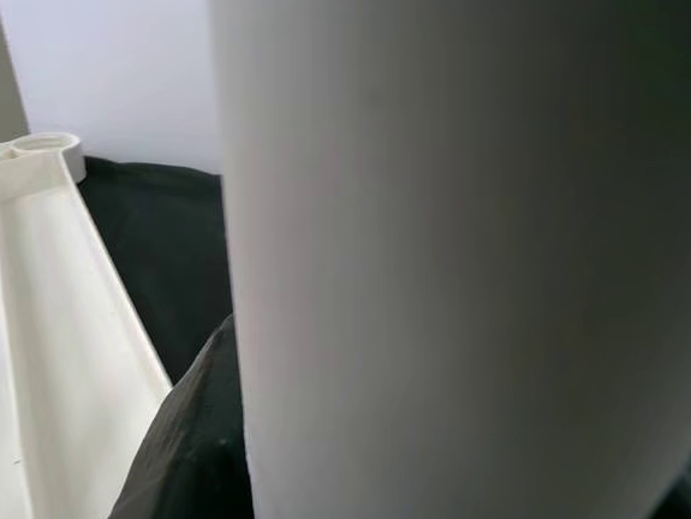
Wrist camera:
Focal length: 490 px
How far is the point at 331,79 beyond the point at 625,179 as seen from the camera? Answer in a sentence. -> The distance from the camera to the point at 331,79 exceeds that to the point at 625,179 by 2.4 cm.
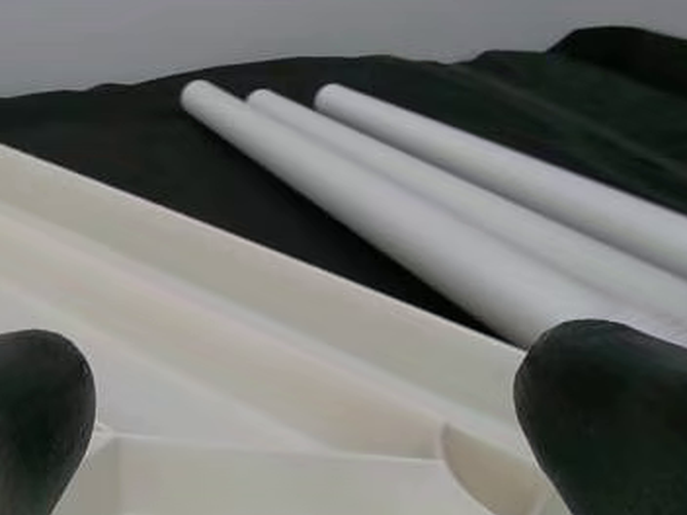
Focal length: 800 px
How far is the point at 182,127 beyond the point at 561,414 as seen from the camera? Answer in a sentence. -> The distance from the camera to the point at 182,127 exceeds that to the point at 561,414 by 49.3 cm.
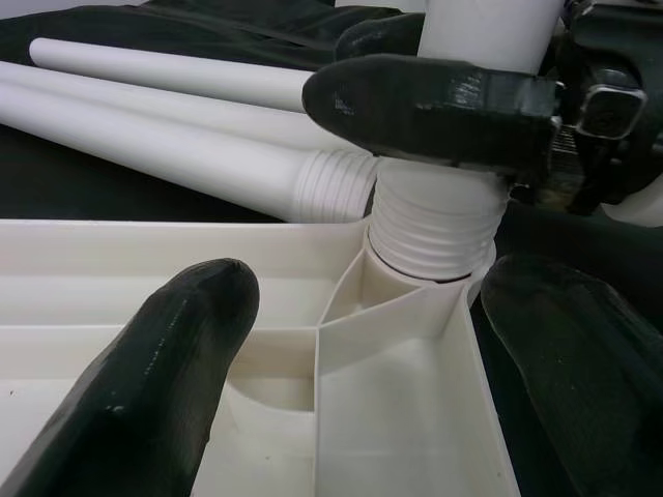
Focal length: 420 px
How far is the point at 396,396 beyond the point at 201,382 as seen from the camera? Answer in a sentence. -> The distance from the camera to the point at 396,396 exceeds that to the point at 201,382 by 9.5 cm.
